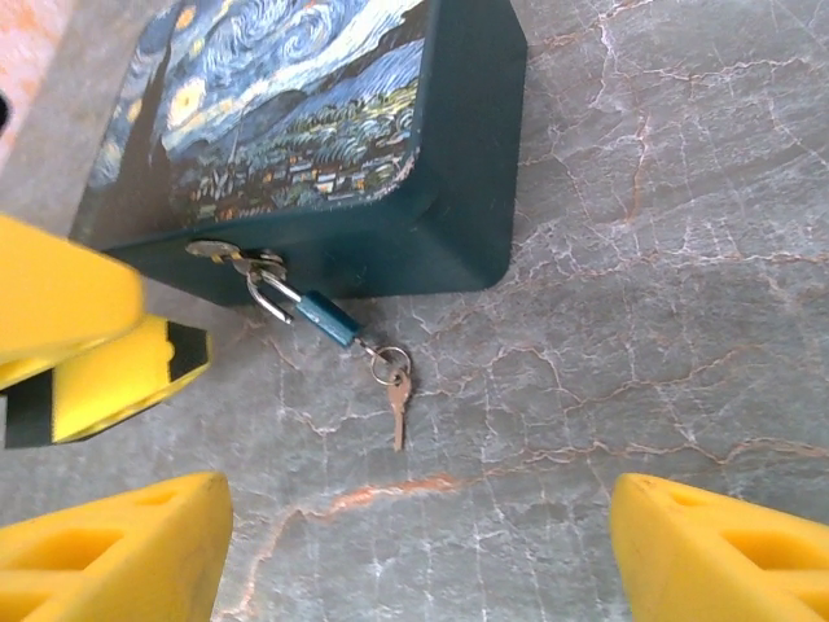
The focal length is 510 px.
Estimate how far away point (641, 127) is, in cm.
18.1
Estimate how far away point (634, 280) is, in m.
0.165
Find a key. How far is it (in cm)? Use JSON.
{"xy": [402, 382], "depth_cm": 19.6}
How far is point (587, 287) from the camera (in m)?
0.172
